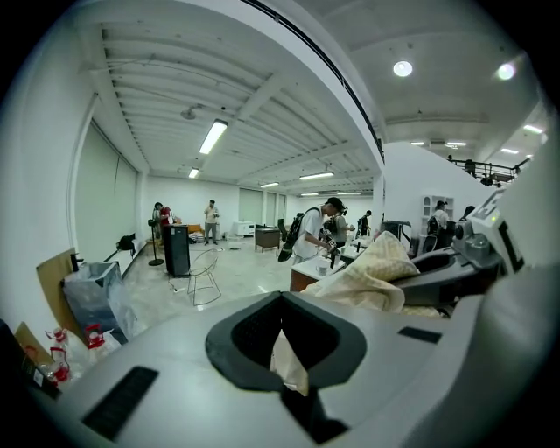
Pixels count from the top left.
**Of the point at (206, 277) and the point at (261, 150), which sits deeper in the scene?
A. the point at (261, 150)
B. the point at (206, 277)**
A. the point at (261, 150)

**Camera-wise, the point at (298, 121) or the point at (306, 238), which is closer?
A. the point at (306, 238)
B. the point at (298, 121)**
A. the point at (306, 238)

**Range to the point at (270, 261)?
A. 12.4 feet
B. 27.6 feet
C. 18.5 feet**
A. 12.4 feet

**From where this photo was taken, how far away is the point at (307, 199)?
A. 14.1 feet
B. 20.0 feet
C. 39.9 feet
D. 28.2 feet**
B. 20.0 feet

